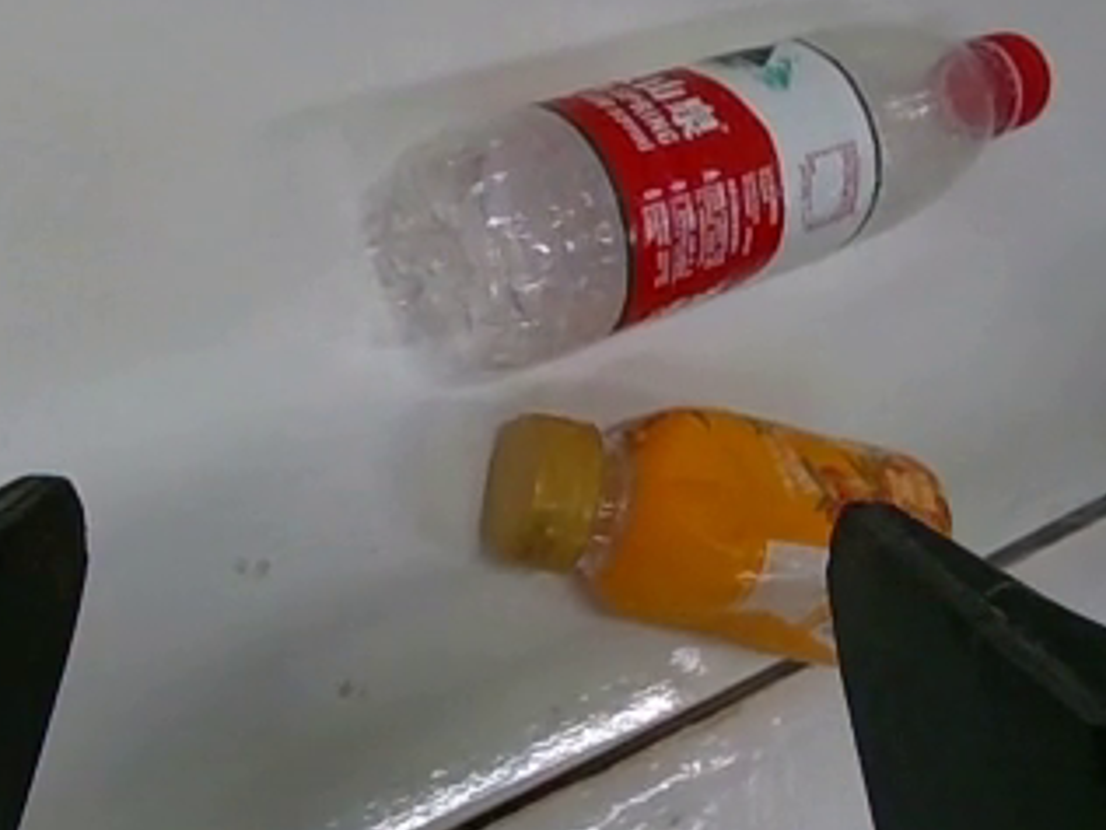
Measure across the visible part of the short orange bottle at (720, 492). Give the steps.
Physical size ≈ 5.8 cm
Opposite edges: (687, 631), (739, 413)
Apparent size = sqrt((739 - 687)^2 + (631 - 413)^2) = 224 px
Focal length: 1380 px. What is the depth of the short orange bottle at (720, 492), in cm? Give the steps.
Distance = focal length * physical size / apparent size = 1380 * 5.8 / 224 = 35.7 cm
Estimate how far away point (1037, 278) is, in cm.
48.7
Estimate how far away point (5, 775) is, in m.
0.128
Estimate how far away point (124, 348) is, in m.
0.328
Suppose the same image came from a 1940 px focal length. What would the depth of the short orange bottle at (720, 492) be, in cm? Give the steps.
Distance = focal length * physical size / apparent size = 1940 * 5.8 / 224 = 50.2 cm
